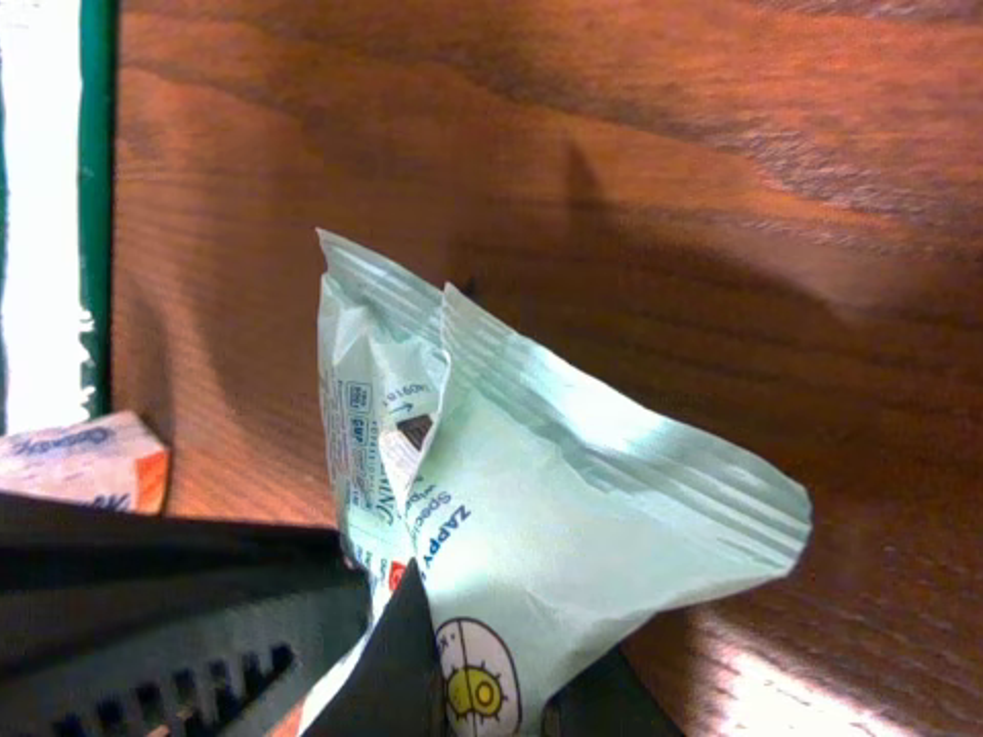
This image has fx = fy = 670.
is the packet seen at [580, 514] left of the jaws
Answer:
No
